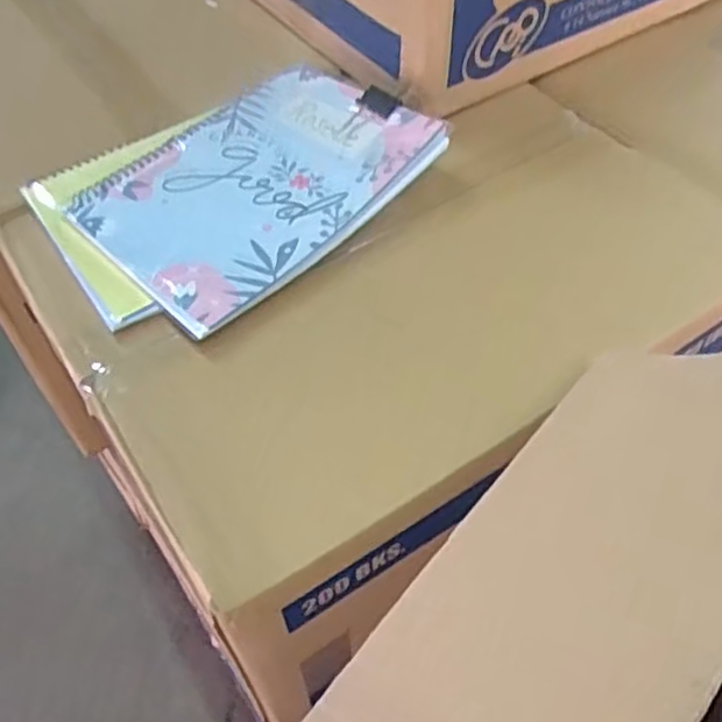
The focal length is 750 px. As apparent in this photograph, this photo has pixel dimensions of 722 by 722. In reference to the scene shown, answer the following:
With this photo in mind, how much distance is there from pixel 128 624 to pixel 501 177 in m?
1.236

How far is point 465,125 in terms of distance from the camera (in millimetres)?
563

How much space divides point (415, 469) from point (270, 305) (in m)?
0.135

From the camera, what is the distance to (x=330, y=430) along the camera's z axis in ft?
1.410

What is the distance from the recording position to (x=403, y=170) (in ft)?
1.623

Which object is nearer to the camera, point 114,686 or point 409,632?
point 409,632

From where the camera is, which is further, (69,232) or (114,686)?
(114,686)

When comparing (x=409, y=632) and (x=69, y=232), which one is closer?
(x=409, y=632)

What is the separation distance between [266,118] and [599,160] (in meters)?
0.246

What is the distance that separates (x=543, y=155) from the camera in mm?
552

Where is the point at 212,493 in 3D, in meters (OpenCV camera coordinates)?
(-0.078, 0.069, 0.395)

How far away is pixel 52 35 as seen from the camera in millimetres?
753

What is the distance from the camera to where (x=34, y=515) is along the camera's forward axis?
65.75 inches

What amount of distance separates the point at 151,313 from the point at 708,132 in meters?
0.423

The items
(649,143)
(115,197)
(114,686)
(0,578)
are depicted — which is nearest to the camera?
(115,197)

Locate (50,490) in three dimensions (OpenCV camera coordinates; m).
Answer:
(-0.701, 0.293, 1.696)

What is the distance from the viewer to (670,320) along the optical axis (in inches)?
18.58

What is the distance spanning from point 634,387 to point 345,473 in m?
0.159

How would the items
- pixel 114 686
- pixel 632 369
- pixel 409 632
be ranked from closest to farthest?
pixel 409 632 < pixel 632 369 < pixel 114 686

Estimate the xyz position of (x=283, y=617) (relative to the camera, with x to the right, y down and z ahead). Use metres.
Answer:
(-0.039, 0.130, 0.380)

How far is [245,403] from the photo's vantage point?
0.434 m

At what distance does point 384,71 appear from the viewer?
57.0 cm

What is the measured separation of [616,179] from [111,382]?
37.1 centimetres
